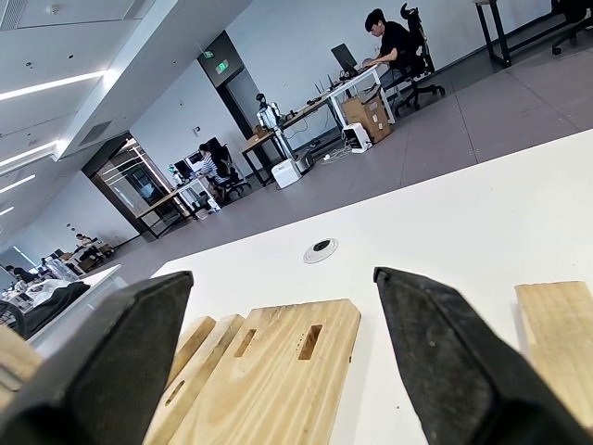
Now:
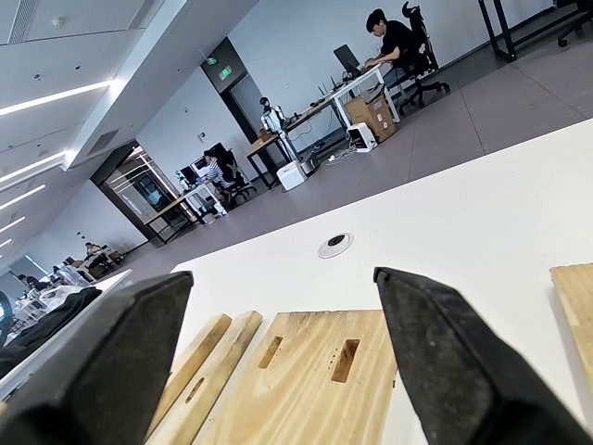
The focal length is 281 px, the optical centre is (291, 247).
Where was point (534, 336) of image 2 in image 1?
hidden
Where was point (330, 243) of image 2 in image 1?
[315, 248]
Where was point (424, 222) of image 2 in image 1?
[406, 231]
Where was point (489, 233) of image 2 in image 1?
[465, 246]
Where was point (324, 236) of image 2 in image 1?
[311, 241]
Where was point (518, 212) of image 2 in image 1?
[493, 227]
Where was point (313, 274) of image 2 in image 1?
[298, 279]
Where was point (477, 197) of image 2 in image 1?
[457, 210]
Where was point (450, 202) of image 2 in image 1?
[431, 213]
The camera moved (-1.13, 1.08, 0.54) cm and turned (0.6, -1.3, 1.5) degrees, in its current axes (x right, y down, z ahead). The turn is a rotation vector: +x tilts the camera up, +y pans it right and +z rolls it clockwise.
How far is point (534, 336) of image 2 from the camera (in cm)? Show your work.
Match in image 1: hidden, so can't triangulate
Depth by eye ≈ 18.0 cm
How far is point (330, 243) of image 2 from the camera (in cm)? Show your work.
Match in image 1: (315, 248)
Lens distortion: small
With the camera's turn undone = (315, 248) rotated by (-0.6, 1.3, -1.5) degrees = (321, 250)
Parallax in x = 321 − 330 = -9 px, too small to triangulate
Depth by eye ≈ 43.4 cm
